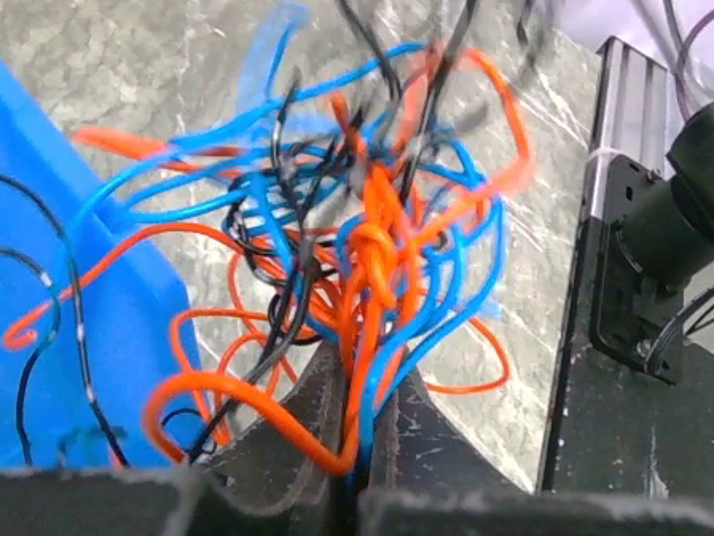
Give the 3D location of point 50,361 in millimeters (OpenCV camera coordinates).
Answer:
(-128, 39, 296)

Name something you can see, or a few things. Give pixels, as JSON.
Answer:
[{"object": "cables", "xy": [365, 230]}]

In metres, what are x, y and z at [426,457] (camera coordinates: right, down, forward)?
(0.009, 0.023, 0.084)

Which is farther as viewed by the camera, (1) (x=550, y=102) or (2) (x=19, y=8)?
(1) (x=550, y=102)

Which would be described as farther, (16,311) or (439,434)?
(16,311)

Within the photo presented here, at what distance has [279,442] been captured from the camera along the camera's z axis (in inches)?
3.55

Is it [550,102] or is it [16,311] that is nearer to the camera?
[16,311]

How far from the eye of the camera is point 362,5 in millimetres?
531

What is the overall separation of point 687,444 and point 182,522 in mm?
445

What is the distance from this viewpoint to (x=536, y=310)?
0.431 meters

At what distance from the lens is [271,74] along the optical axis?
1.431 feet

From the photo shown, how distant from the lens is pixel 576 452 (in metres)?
0.381

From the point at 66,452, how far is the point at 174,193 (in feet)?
0.480

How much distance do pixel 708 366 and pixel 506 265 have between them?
16.4 centimetres

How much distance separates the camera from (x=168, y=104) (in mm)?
404

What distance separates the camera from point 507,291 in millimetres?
430

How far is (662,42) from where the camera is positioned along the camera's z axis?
0.668 metres

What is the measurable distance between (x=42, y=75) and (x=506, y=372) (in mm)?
302
